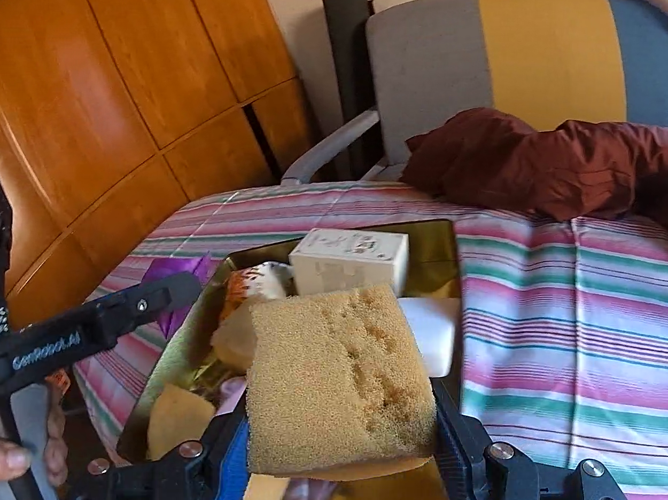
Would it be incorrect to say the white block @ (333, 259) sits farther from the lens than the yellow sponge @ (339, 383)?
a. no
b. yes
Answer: a. no
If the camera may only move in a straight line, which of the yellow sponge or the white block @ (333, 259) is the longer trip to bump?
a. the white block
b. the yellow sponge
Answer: a. the white block
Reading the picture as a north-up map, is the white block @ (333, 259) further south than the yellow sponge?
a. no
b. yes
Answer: a. no
